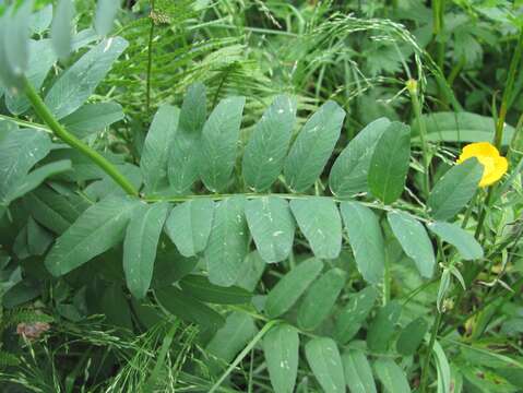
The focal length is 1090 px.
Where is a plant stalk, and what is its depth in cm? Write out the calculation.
Location: (74, 140)
Edges: (24, 87), (137, 195)
Span in the image = sqrt((137 - 24)^2 + (195 - 87)^2) = 156 px
True span: about 5.9 cm
Depth = focal length * true span / span in the image = 1090 * 5.9 / 156 = 41.2 cm
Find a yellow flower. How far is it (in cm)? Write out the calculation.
Location: (486, 161)
Edges: (467, 144), (501, 176)
Span in the image = sqrt((501 - 467)^2 + (176 - 144)^2) = 47 px
True span: about 2.0 cm
Depth = focal length * true span / span in the image = 1090 * 2.0 / 47 = 46.4 cm
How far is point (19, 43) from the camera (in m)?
0.328
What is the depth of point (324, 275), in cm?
49.8
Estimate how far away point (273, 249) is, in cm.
42.6
